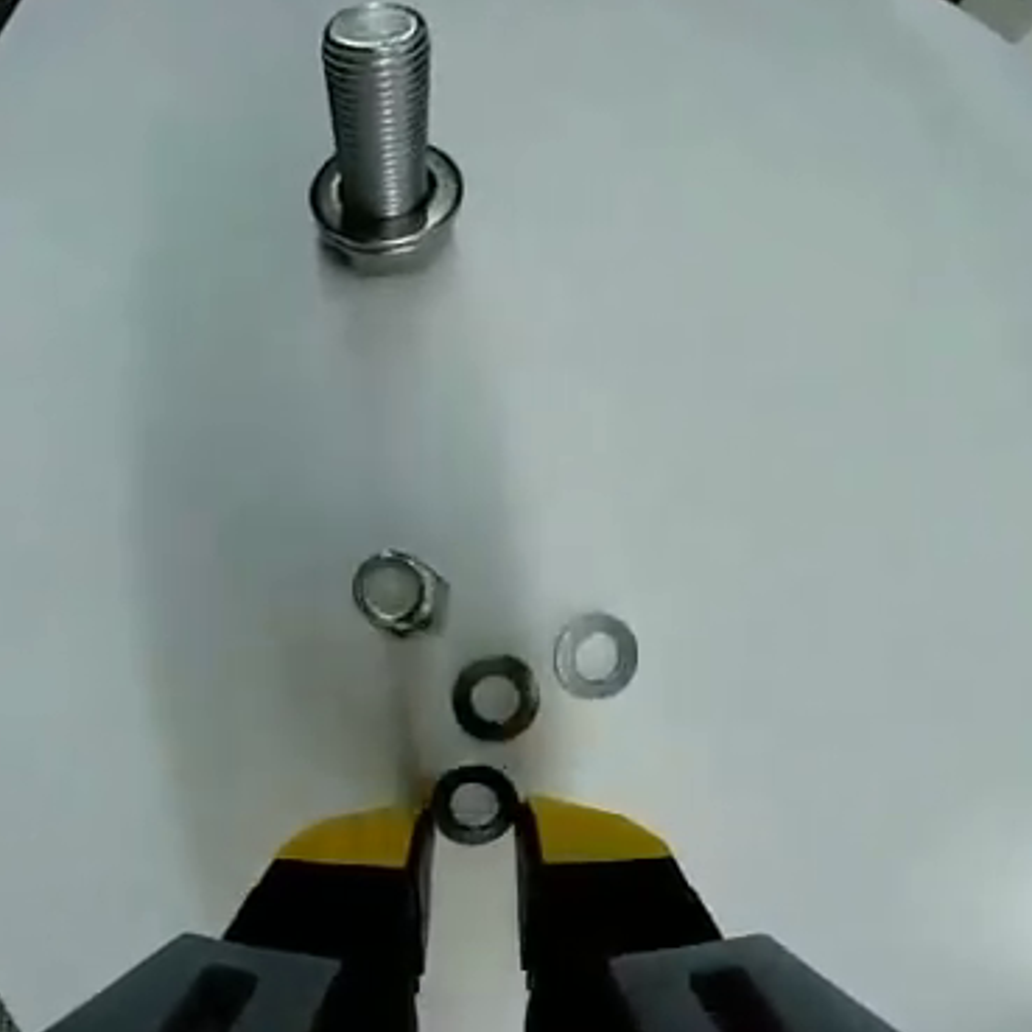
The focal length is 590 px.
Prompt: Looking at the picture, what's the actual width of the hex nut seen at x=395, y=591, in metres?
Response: Something like 0.022 metres.

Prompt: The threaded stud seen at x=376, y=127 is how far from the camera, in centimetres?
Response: Approximately 9.1 centimetres.

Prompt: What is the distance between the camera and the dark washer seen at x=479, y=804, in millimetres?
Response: I'd say 125 millimetres.

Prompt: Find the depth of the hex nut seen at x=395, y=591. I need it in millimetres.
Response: About 133 millimetres.

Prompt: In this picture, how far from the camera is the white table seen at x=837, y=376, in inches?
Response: The white table seen at x=837, y=376 sits about 5.7 inches away.

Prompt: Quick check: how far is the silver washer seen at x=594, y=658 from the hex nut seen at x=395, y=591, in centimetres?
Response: The distance is about 4.9 centimetres.

